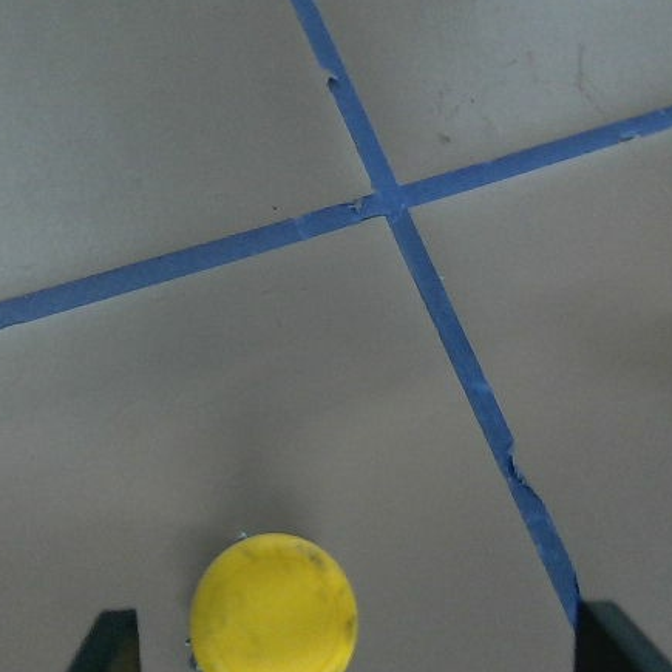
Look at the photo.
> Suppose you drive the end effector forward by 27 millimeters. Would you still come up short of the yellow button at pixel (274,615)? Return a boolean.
false
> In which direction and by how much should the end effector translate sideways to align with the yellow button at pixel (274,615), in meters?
Maybe 0.018 meters to the left.
